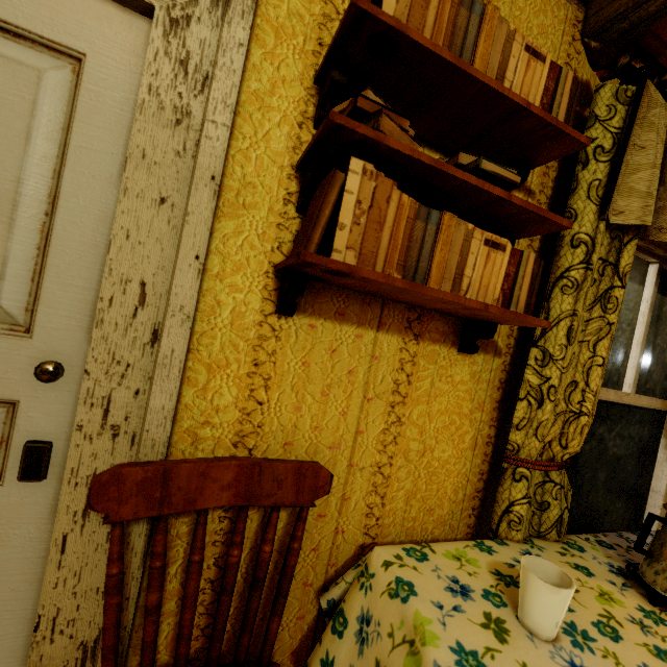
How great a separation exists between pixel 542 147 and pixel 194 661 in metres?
1.86

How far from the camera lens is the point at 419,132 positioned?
1.08m

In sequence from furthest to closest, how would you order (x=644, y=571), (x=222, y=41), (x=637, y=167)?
(x=637, y=167) > (x=644, y=571) > (x=222, y=41)

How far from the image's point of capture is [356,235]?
79 cm

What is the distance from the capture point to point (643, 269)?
1.67 metres

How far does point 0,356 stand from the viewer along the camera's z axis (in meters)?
0.80

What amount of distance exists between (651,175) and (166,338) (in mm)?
1651

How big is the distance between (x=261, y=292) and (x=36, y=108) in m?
0.67

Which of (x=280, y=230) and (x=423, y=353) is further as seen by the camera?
(x=423, y=353)

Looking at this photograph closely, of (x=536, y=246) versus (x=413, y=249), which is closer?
(x=413, y=249)

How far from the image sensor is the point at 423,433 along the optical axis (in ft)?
3.95

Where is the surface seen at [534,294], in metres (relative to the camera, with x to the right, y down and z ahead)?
(0.61, -0.12, 1.01)

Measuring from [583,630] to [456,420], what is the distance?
2.00 ft

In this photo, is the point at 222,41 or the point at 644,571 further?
the point at 644,571

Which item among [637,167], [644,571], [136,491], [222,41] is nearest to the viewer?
[136,491]

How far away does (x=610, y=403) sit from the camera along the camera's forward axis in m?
1.67

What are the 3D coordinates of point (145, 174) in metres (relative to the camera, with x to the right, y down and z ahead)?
(-0.47, -0.40, 0.83)

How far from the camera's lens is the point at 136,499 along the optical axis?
0.72 metres

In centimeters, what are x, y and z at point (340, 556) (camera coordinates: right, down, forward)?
(2, 75, 112)

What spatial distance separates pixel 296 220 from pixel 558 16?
132 cm

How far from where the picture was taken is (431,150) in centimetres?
112

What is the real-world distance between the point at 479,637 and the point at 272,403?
0.74m

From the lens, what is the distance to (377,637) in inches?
32.2
